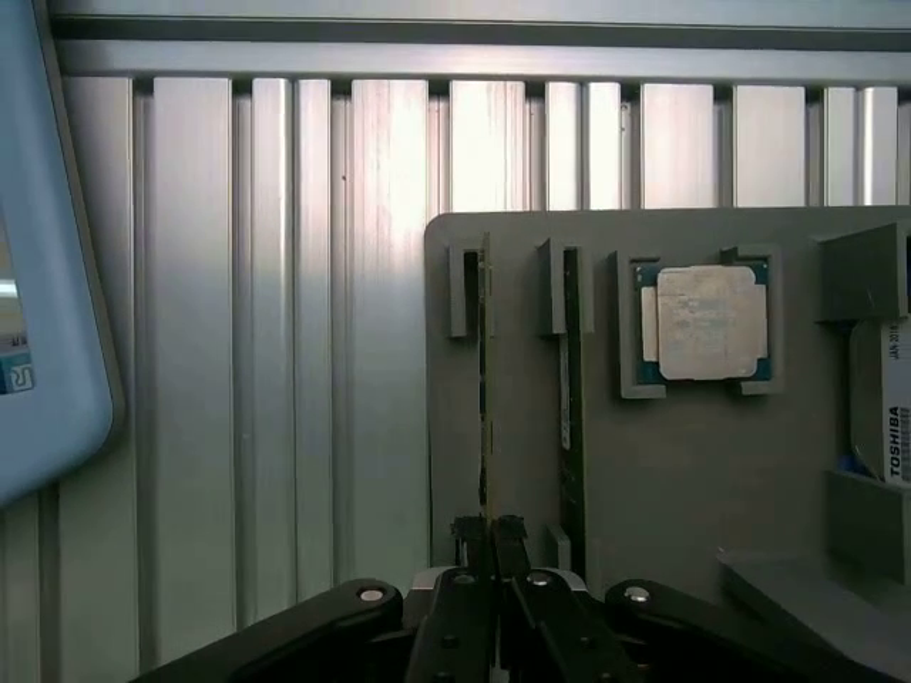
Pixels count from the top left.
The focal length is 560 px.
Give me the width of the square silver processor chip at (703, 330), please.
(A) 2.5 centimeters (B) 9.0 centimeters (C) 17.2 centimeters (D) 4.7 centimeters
(D)

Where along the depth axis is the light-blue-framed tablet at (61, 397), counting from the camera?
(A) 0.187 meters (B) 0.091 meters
(A)

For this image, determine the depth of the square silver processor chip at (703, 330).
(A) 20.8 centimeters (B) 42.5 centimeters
(A)

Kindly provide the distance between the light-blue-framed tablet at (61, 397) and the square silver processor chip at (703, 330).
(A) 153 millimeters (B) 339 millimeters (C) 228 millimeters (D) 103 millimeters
(C)

